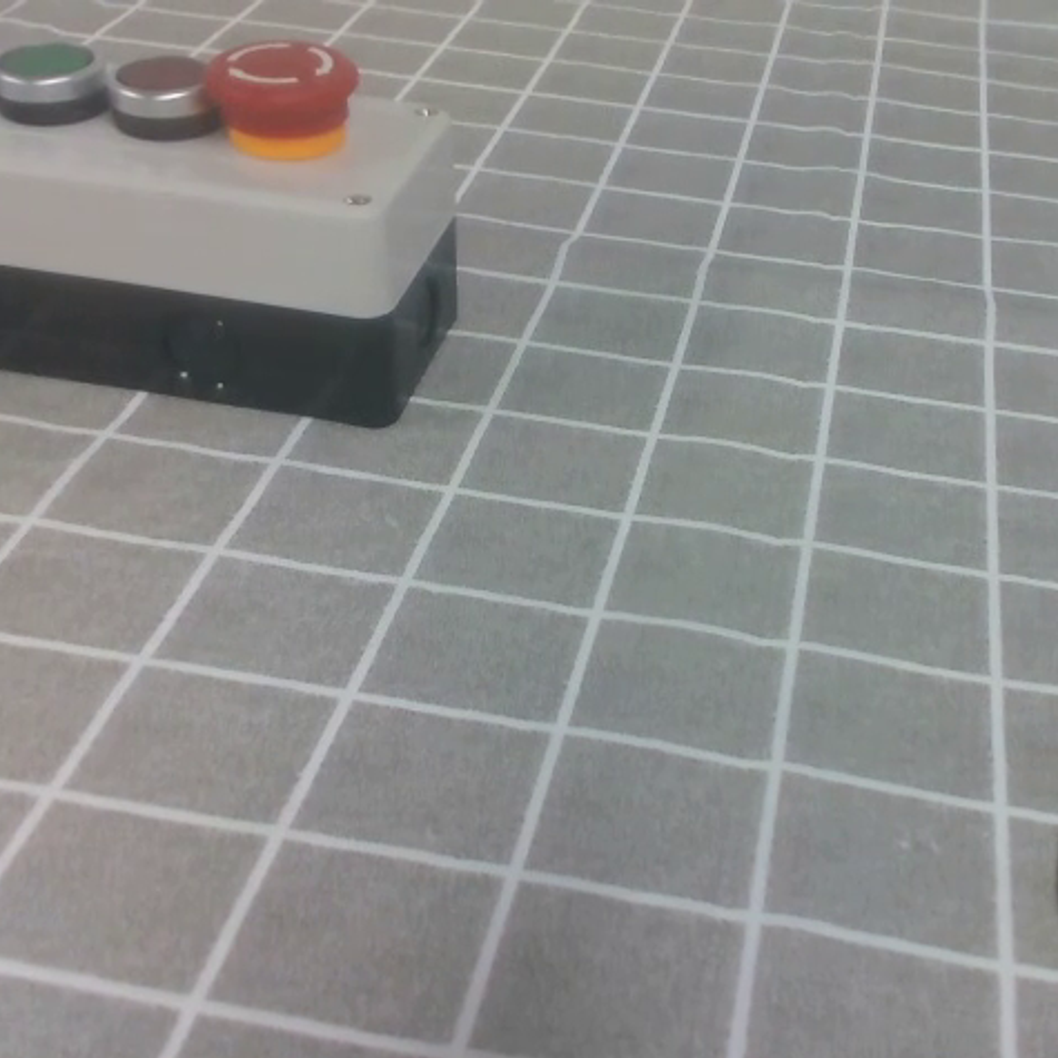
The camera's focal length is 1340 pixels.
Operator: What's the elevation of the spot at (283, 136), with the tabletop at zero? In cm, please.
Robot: 7 cm.
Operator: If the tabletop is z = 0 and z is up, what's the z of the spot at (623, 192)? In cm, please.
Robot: 0 cm.
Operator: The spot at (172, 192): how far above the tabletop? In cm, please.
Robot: 6 cm.
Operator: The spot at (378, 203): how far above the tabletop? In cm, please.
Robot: 7 cm.
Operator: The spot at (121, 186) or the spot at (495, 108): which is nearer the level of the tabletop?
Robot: The spot at (495, 108).
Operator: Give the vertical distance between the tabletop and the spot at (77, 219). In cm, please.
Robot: 5 cm.
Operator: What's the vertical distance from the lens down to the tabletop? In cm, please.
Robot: 22 cm.
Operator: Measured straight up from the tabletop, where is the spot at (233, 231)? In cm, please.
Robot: 6 cm.
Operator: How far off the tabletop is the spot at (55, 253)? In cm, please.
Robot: 4 cm.
